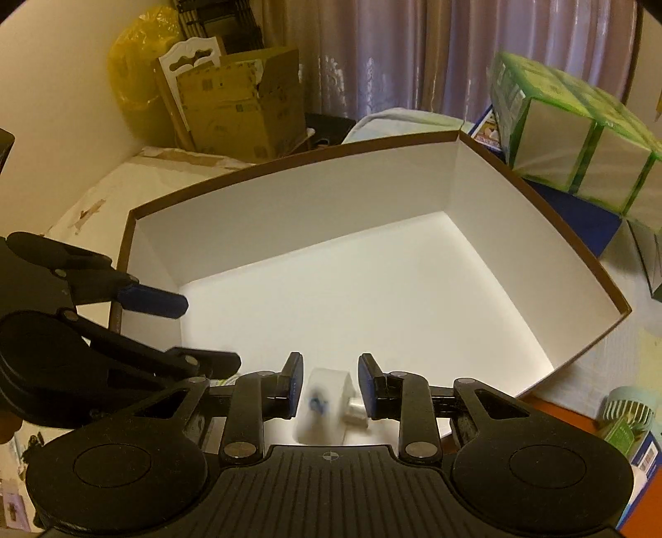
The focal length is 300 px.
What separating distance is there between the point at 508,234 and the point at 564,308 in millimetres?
92

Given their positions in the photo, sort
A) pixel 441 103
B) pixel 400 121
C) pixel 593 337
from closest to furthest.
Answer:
pixel 593 337 → pixel 400 121 → pixel 441 103

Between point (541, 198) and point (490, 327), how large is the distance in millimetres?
131

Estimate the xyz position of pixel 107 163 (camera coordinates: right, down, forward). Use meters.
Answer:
(-1.040, -0.575, 1.085)

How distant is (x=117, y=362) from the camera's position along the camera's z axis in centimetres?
9.3

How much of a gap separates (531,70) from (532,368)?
1.177 feet

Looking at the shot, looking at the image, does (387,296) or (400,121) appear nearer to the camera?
(387,296)

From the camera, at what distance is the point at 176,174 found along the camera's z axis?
1.006 m

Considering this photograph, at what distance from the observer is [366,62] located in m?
1.200

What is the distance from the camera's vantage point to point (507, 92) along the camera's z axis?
25.9 cm

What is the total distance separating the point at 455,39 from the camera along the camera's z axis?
880 mm

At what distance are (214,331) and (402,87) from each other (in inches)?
56.45

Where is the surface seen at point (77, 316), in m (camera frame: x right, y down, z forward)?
(-0.107, 0.013, 0.099)

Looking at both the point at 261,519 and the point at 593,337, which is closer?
the point at 261,519

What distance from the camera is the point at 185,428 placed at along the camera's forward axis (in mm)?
62

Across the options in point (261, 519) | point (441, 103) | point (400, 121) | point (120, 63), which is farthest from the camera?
point (441, 103)

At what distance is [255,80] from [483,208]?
843 millimetres

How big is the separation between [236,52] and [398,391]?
1.790 metres

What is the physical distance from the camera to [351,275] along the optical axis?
31.9 cm

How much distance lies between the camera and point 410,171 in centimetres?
30.4

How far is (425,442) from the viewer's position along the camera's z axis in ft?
0.198

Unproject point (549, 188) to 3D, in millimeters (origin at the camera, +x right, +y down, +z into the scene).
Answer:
(247, -110, 272)

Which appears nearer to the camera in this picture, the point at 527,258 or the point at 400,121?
the point at 527,258
